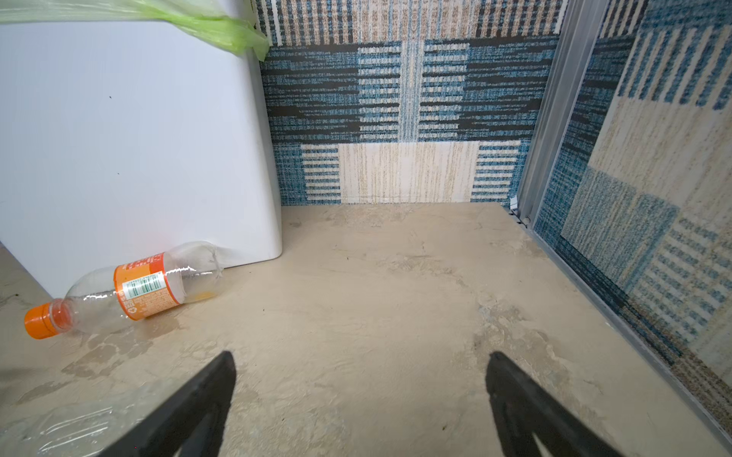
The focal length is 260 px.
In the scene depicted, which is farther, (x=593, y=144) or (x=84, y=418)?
(x=593, y=144)

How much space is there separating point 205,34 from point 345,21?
0.784ft

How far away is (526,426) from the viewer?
7.5 centimetres

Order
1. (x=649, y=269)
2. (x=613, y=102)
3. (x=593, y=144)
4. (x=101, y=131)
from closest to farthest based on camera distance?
1. (x=101, y=131)
2. (x=649, y=269)
3. (x=613, y=102)
4. (x=593, y=144)

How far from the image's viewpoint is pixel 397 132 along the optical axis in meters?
0.456

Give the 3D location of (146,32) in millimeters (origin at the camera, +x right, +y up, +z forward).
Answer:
(-177, 149, 211)

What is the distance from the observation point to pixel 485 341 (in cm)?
24.9

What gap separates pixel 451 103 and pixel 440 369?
1.246 ft

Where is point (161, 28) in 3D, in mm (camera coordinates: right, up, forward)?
(-166, 153, 213)

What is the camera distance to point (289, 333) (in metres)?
0.261

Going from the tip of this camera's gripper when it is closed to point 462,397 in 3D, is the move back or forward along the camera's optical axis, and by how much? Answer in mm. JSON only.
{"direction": "forward", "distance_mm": 113}

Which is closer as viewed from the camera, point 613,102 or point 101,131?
point 101,131

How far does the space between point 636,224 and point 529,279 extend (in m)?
0.131

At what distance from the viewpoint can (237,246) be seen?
1.075 feet

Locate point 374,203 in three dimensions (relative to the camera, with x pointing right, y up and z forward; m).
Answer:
(0.024, 0.039, 0.491)

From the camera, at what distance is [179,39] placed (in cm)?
21.9

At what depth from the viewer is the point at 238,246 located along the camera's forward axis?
1.079 ft

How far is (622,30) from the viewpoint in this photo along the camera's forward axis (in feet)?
1.024

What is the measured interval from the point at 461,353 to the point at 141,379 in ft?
0.942

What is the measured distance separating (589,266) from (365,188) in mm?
368

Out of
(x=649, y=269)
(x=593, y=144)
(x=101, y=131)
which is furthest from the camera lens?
(x=593, y=144)

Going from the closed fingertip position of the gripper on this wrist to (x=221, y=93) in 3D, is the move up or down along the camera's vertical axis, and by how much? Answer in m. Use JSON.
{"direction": "up", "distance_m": 0.169}

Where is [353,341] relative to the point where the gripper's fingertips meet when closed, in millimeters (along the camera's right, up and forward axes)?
(-7, -55, 158)

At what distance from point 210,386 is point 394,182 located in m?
0.449

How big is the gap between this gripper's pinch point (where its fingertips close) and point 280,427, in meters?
0.148

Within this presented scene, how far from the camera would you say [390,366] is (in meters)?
0.230
